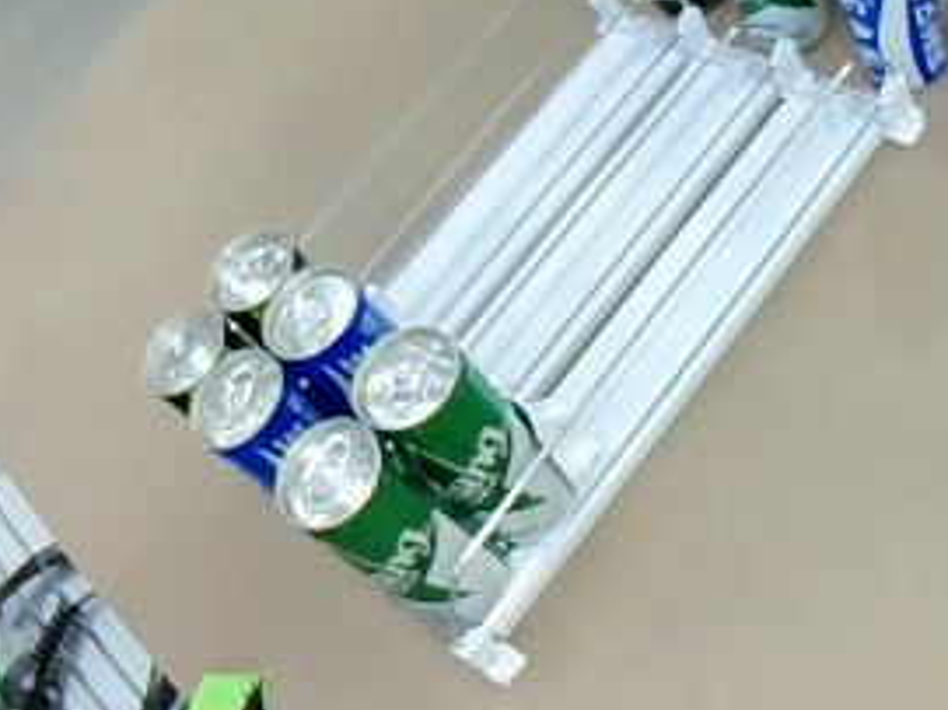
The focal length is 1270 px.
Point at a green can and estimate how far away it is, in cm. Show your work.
Location: (467, 438)
Edge pixels: (420, 477), (503, 397)
Span in pixels = √((503 − 420)² + (477 − 397)²) = 115 px
Real span ≈ 5.1 cm
Distance = focal length × real span / span in pixels = 1270 × 5.1 / 115 = 56.3 cm
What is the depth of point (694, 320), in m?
0.672
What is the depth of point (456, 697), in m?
0.606
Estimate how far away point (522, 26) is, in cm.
86.3
